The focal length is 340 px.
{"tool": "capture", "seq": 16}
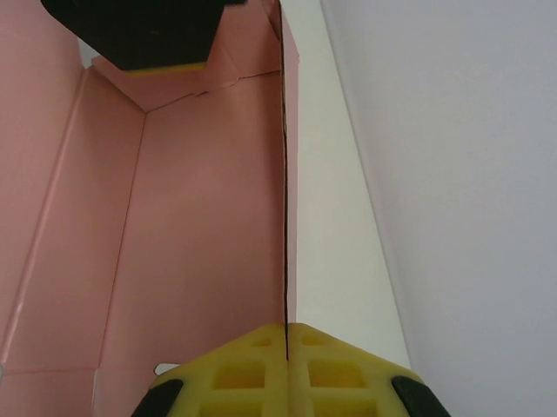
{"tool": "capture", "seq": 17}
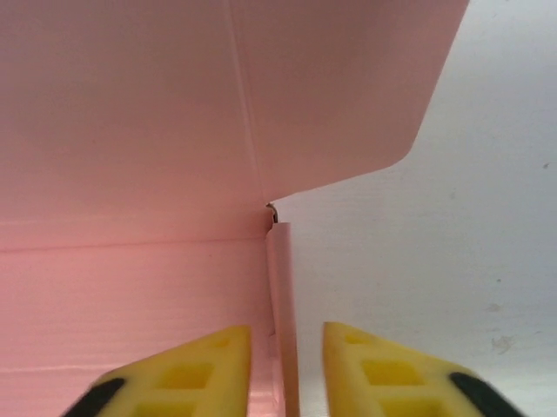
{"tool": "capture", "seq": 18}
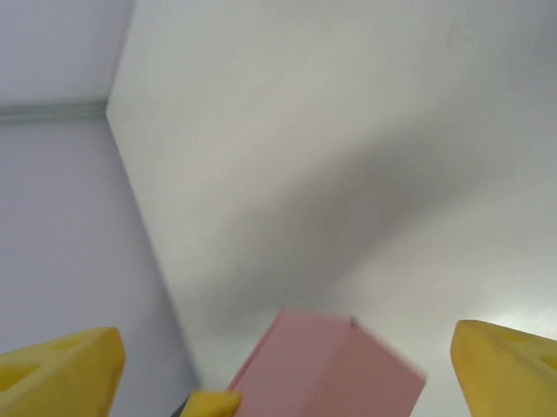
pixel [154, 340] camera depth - 0.70 meters
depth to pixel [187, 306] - 0.69 meters
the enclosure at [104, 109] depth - 0.77 meters
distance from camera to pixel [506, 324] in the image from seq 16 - 0.51 meters
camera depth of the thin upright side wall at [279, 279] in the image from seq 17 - 0.13 meters
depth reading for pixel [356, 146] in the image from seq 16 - 0.57 meters
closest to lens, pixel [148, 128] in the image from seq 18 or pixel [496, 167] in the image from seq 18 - pixel [496, 167] in the image from seq 18
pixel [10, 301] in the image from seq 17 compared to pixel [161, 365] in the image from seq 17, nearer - pixel [161, 365] in the image from seq 17
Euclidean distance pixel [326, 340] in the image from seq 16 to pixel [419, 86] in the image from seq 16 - 0.50 meters
